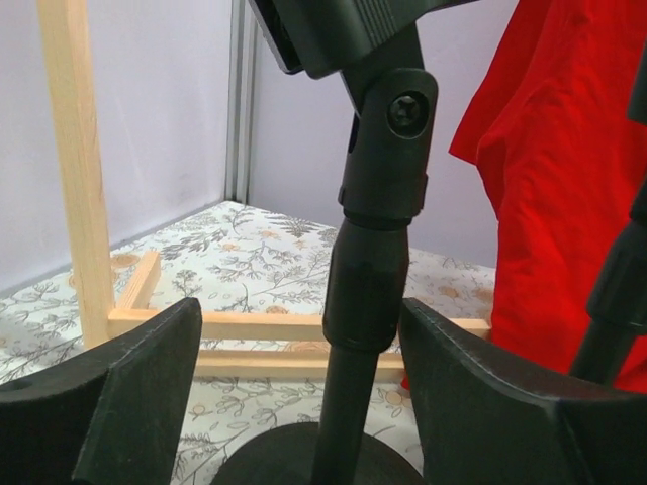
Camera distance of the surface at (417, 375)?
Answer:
Seen from the camera, the surface at (417, 375) lies at a depth of 12.4 cm.
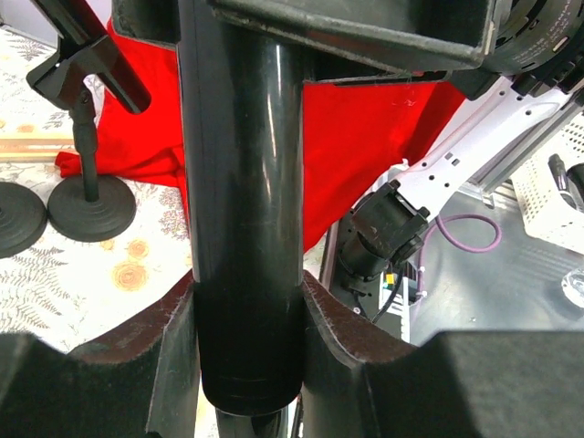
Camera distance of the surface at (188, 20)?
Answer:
Seen from the camera, the surface at (188, 20) lies at a depth of 9.3 cm.
